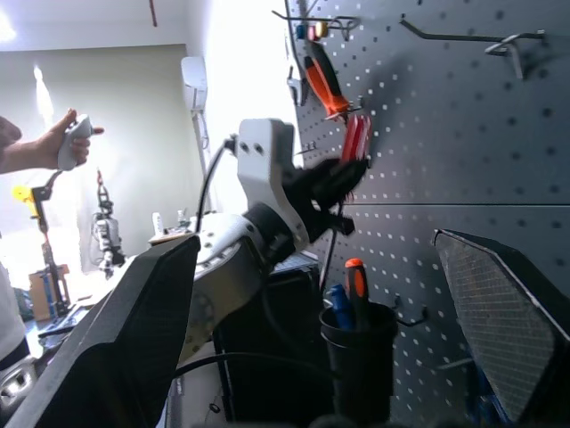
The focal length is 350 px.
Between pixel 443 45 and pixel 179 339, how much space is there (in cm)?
30.9

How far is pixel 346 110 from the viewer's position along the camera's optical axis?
1.369 feet

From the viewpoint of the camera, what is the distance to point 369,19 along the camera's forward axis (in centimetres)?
38.2

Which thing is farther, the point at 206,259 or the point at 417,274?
the point at 417,274

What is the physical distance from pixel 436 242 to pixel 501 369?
0.040m

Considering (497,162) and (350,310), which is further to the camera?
(350,310)

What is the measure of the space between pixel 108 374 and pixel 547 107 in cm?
26.9

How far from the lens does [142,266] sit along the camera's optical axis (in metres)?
0.079

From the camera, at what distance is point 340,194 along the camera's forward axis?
0.312m

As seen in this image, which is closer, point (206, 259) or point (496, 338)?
point (496, 338)

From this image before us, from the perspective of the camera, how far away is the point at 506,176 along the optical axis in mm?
253

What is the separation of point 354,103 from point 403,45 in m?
0.112

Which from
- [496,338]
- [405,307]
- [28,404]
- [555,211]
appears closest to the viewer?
[28,404]

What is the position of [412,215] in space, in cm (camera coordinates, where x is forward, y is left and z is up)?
(36.9, -13.9, -0.2)

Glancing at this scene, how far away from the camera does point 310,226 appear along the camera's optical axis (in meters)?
0.285

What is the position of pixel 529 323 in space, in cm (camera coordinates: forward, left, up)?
(6.6, -4.7, -2.1)

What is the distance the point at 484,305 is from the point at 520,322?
0.012 m

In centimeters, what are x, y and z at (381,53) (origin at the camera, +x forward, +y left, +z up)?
(37.3, -10.8, 17.0)

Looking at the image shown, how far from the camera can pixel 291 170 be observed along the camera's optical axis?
0.908 feet

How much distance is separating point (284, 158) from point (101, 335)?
211 mm

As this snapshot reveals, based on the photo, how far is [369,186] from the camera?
1.467ft

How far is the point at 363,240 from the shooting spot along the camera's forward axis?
483mm

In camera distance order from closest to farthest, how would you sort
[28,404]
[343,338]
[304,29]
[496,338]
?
1. [28,404]
2. [496,338]
3. [343,338]
4. [304,29]
